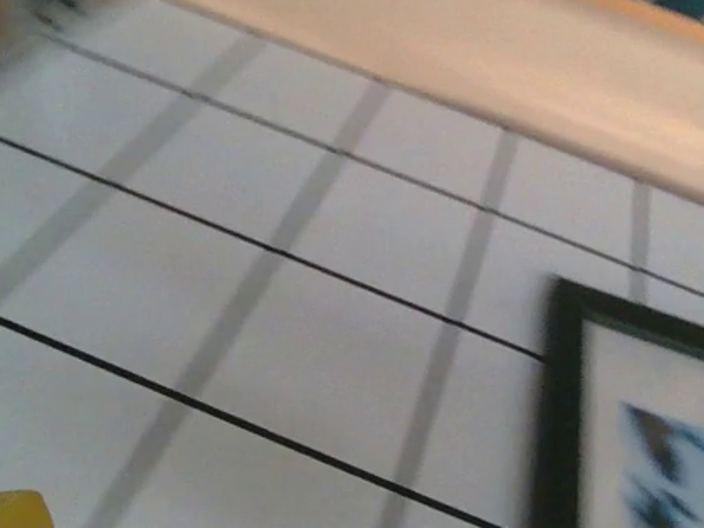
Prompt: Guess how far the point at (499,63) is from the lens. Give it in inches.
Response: 18.0 in, roughly.

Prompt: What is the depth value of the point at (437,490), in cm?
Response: It's roughly 27.4 cm from the lens.

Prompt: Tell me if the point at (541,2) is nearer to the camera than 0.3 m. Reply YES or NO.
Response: NO

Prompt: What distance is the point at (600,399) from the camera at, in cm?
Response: I'd say 32.6 cm.

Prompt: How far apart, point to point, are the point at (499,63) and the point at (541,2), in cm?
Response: That's roughly 4.8 cm.

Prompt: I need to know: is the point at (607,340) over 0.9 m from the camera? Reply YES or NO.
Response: NO

